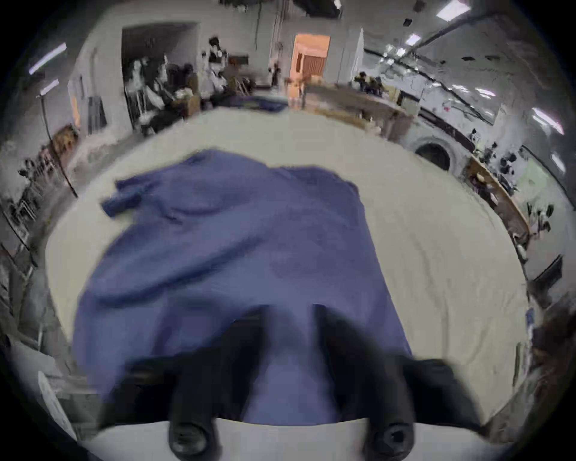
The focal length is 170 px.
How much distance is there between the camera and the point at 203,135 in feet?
1.24

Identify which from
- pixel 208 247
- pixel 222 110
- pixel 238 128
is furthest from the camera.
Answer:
pixel 222 110

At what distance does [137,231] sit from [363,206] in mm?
335

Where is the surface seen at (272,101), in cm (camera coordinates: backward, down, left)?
(-61.4, -57.2, 7.1)

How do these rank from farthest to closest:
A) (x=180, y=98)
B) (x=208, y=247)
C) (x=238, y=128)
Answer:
(x=180, y=98), (x=238, y=128), (x=208, y=247)

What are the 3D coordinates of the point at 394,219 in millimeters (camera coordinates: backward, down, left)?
(-279, -21, -198)

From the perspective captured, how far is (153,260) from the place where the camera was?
153mm

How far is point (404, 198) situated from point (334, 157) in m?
0.20

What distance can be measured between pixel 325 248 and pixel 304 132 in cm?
41.2

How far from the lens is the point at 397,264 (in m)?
0.22

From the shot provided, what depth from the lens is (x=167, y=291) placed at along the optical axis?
14.4 centimetres

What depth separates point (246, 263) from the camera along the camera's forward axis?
0.593 ft

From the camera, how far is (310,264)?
188 millimetres

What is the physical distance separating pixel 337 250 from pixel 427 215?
11.70 inches

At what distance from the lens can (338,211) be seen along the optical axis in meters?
0.24

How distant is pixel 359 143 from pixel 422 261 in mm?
438

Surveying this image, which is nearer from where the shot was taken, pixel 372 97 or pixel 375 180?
pixel 375 180

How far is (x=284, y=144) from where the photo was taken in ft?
1.26

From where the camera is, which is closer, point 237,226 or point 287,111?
point 237,226

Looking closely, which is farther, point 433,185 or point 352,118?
point 352,118

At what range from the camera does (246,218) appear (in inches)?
8.36

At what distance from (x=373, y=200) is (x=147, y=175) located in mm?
440

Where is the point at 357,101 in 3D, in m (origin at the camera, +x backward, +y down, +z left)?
(-0.976, -0.972, -0.517)
